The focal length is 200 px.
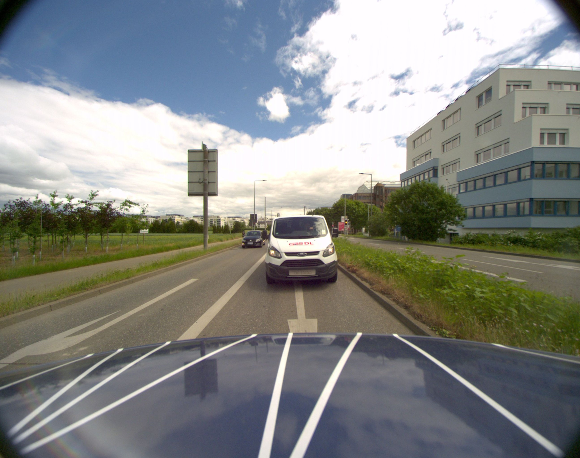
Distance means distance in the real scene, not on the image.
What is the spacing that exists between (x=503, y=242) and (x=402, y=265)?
18688 mm

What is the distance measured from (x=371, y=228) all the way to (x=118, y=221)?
103 feet

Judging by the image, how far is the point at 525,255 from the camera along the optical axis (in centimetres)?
1017

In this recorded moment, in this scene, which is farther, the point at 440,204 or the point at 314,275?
the point at 440,204

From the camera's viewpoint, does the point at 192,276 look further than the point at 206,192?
No

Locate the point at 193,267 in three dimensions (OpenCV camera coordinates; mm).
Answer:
(-4471, 1652, 9291)

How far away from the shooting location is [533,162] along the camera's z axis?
20295mm

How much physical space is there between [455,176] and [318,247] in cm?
3593

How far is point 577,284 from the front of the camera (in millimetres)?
5743

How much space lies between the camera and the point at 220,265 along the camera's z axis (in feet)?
31.6

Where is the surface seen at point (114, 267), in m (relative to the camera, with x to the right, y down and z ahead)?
(-10.56, 2.16, 12.17)

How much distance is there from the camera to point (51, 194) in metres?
21.3

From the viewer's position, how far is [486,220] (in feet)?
81.7

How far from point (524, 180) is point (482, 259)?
19.3 metres

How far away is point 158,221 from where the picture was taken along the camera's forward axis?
7306 centimetres

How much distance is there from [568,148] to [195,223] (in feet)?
267

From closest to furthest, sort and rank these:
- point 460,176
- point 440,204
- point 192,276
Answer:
point 192,276 → point 440,204 → point 460,176

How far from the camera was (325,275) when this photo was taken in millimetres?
4849

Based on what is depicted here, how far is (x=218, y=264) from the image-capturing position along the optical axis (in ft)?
32.6

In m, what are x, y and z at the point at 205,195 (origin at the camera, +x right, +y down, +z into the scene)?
(-6.21, -2.57, 14.70)

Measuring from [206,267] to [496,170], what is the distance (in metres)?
32.5

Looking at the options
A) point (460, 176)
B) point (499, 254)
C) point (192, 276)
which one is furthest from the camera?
point (460, 176)

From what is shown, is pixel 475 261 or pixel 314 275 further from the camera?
pixel 475 261
